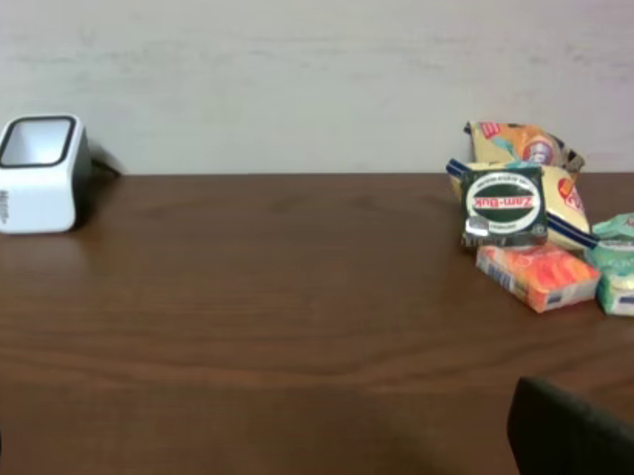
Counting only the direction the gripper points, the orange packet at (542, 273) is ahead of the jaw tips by 26.6 cm.
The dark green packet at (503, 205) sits 41.4 cm from the camera.
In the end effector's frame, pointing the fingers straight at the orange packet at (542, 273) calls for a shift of 22.5 cm to the right and 10.1 cm down.
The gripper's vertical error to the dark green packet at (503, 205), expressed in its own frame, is 6.7 cm down.
